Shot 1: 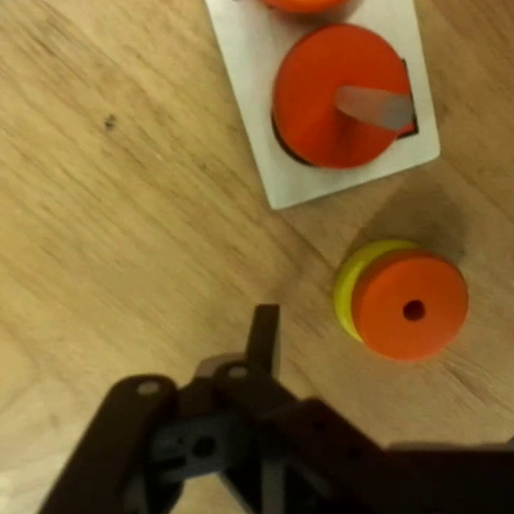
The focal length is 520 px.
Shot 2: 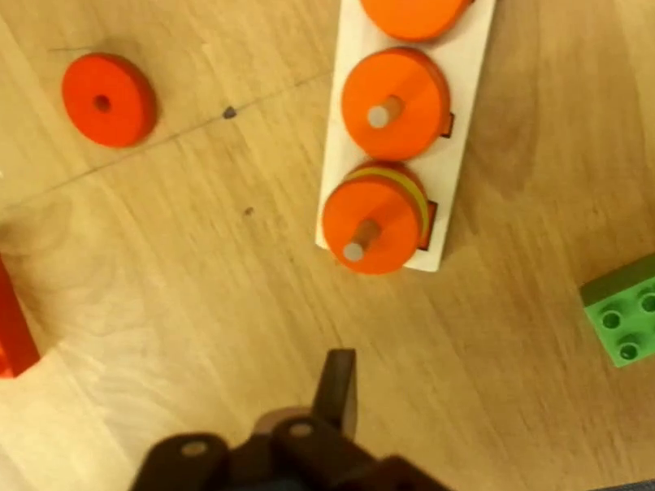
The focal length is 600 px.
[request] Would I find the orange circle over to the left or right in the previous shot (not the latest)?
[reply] right
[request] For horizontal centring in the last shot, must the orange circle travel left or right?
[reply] right
